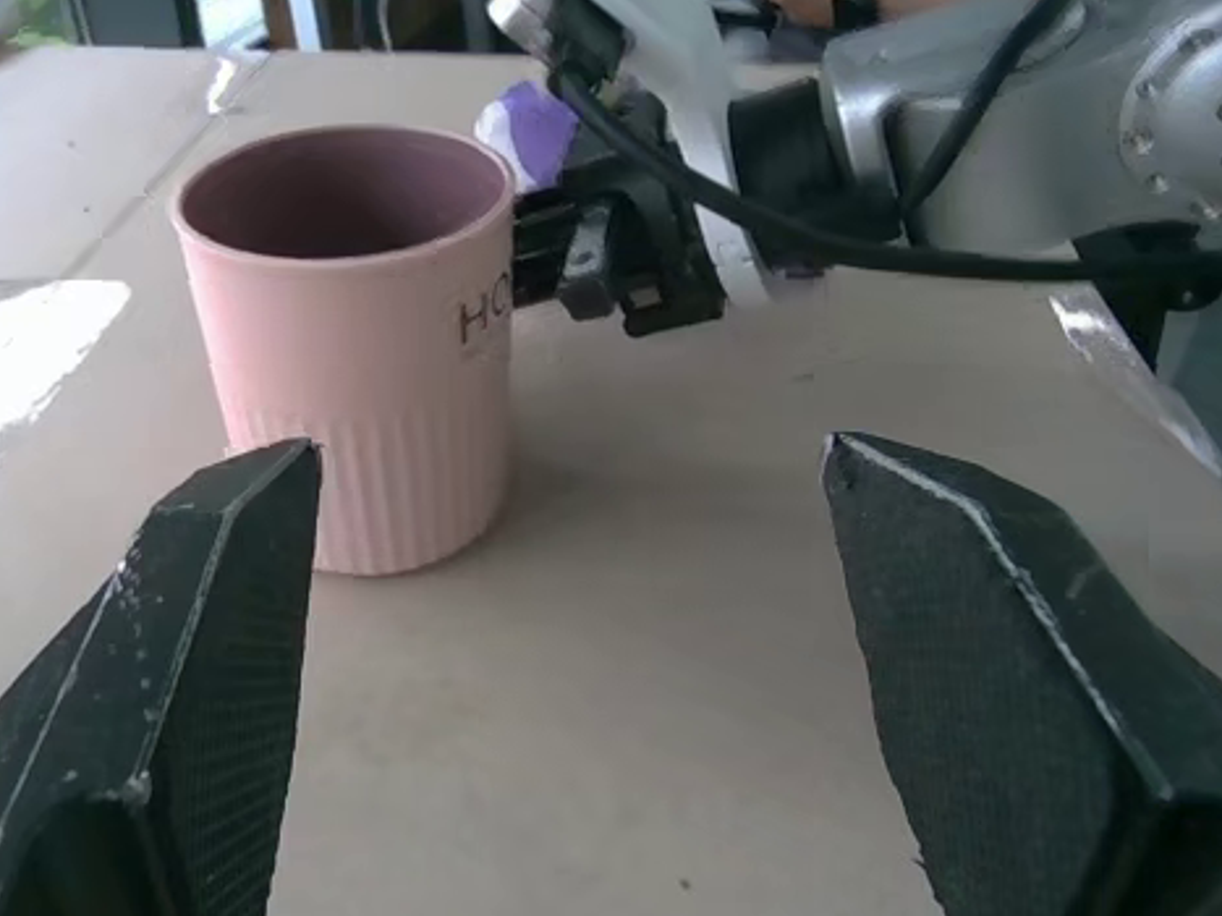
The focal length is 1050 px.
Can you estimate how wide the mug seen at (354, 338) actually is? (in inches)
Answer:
2.8 in.
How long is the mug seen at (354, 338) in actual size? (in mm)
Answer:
114 mm.
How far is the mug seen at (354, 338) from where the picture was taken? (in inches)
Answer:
8.8 in.
